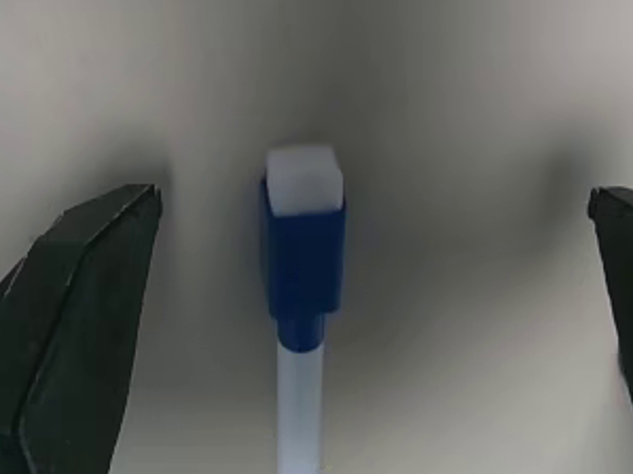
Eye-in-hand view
Does the gap between the lens and the small blue-and-white pen @ [305, 254] exceed 6 cm?
Answer: yes
Does the gap between the lens and pixel [532, 318] exceed 6.8 cm?
Answer: yes
Does the gap between the lens and pixel [426, 62] exceed 6.7 cm?
Answer: yes
Does the gap between the lens and pixel [39, 77] exceed 20 cm?
Answer: no
